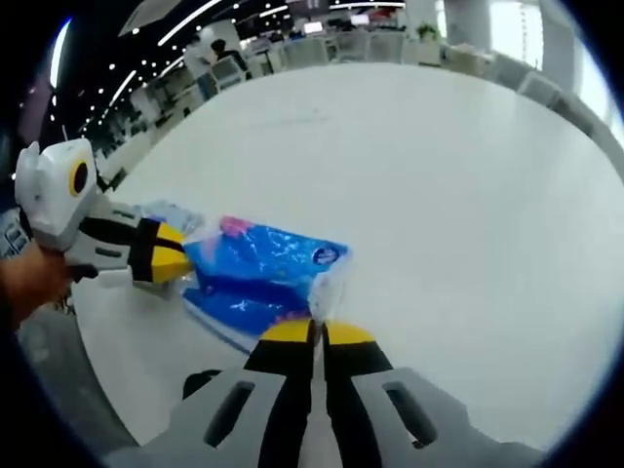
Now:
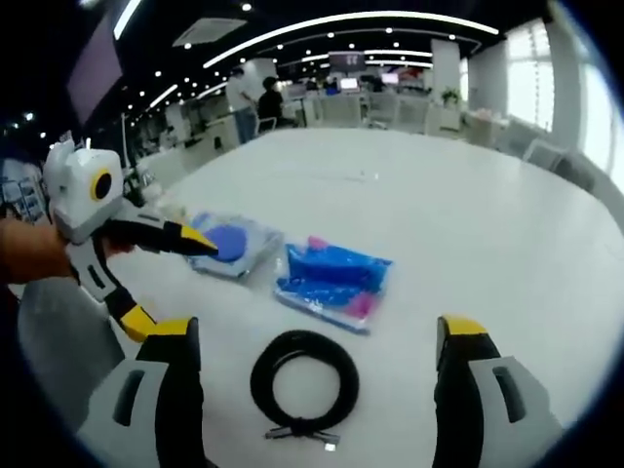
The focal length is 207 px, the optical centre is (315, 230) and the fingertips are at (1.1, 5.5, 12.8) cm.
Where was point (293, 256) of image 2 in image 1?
[197, 261]
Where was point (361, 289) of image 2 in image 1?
[285, 306]
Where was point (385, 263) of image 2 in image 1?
[334, 252]
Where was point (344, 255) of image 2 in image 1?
[265, 252]
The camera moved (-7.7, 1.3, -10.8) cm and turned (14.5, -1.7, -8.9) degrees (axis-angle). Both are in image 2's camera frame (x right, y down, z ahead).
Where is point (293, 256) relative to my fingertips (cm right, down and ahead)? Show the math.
Match in image 1: (197, 261)
Lens distortion: too large to triangulate
Depth ≈ 25.6 cm
Right of the camera = (x − centre x) × depth ÷ focal length = (293 − 315) × 25.6 ÷ 207 = -2.7 cm
Down from the camera = (y − centre y) × depth ÷ focal length = (256 − 230) × 25.6 ÷ 207 = 3.2 cm
From the fingertips = (right, down, depth) − fingertips = (-2.7, 3.2, 25.6) − (1.1, 5.5, 12.8) = (-3.8, -2.3, 12.8) cm
Between the fingers? no
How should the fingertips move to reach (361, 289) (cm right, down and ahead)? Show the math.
Match in image 1: (285, 306)
Lens distortion: small
Without the rotation = (285, 306) rotated by (-14.5, 1.7, 8.9) degrees = (270, 366)
Shift in x = 270 − 361 = -91 px
Pixels from centre = 270 − 315 = -45 px
Depth = (focal length × move right − pixels from centre × move ahead) ÷ shift = (207 × (-7.7) − (-45) × (-10.8)) ÷ (-91) = (-1593.9 − 486) ÷ (-91) = -2079.9 ÷ (-91) = 22.9 cm
Right of the camera ≈ 5.2 cm
Down from the camera ≈ 6.8 cm
From the fingertips = (right, down, depth) − fingertips = (5.2, 6.8, 22.9) − (1.1, 5.5, 12.8) = (4.1, 1.3, 10.1) cm
Between the fingers? no
